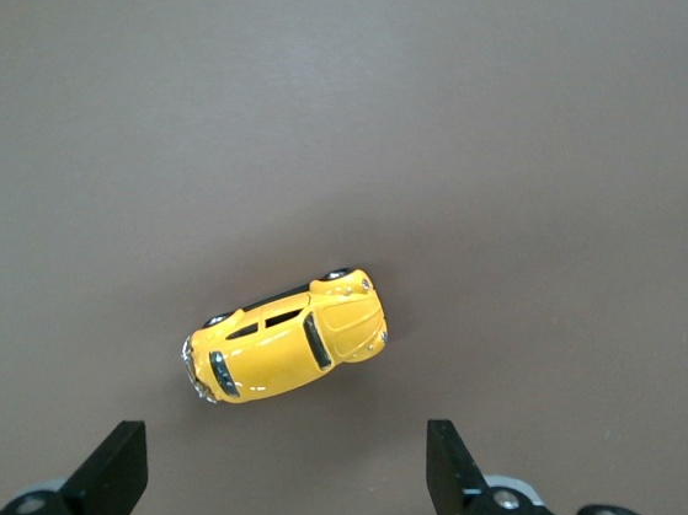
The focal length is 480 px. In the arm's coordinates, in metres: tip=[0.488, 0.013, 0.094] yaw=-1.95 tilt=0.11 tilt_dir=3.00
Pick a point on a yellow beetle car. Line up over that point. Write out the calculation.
Yellow beetle car: at (286, 352)
Spot straight below the gripper: (292, 348)
Offset right in the picture ≈ -0.004 m
Offset up in the picture ≈ -0.001 m
Picture right, in the arm's axes = (cos(yaw), sin(yaw)) = (cos(-1.95), sin(-1.95)) = (-0.370, -0.929)
Picture up, in the arm's axes = (-sin(yaw), cos(yaw)) = (0.929, -0.370)
Move = offset right * picture right + offset up * picture up = -0.004 * (-0.370, -0.929) + (-0.001) * (0.929, -0.370) = (0.001, 0.004) m
New position = tip + move = (0.488, 0.013) + (0.001, 0.004) = (0.489, 0.017) m
Distance to move = sqrt(0.001^2 + 0.004^2) = 0.004 m
Lined up already (within 0.02 m)? 0.004 < 0.02, so yes
